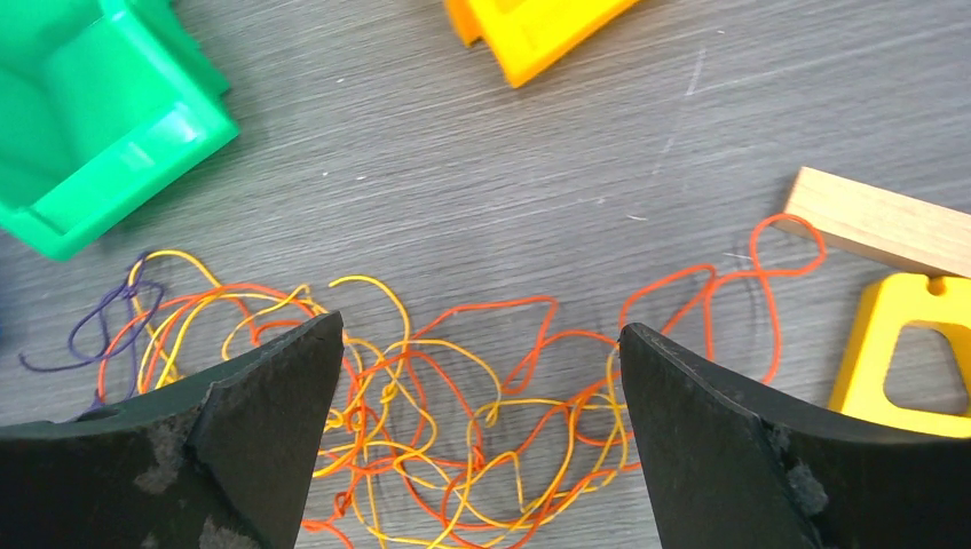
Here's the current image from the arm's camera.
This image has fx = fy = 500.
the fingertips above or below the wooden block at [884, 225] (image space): Below.
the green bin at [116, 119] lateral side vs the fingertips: Left.
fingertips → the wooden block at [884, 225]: 0.173 metres.
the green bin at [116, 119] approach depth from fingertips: 0.188 metres.
